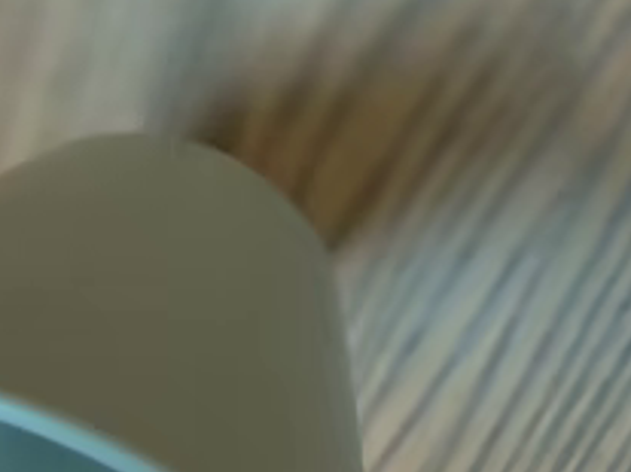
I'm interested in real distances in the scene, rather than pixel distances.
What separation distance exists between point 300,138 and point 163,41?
0.106 feet

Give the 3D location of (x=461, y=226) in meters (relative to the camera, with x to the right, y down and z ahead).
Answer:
(0.028, -0.002, 0.189)

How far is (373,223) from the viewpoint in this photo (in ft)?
0.634

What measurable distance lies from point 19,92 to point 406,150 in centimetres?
7.9

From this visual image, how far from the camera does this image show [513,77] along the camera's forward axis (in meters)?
0.178

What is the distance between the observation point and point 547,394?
196 millimetres

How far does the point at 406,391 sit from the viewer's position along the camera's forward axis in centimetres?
20.3

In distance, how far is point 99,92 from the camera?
19.7 centimetres

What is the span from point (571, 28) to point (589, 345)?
6.1cm

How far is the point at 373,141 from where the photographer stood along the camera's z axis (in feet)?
0.617

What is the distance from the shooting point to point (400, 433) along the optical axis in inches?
8.13

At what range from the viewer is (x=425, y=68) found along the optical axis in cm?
18.1

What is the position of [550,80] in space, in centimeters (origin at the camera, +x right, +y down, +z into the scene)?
(4.2, -2.8, 17.7)

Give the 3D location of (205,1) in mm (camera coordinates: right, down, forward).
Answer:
(-20, -44, 186)

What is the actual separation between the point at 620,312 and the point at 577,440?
2.9 cm

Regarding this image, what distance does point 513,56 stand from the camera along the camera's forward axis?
17.7 centimetres
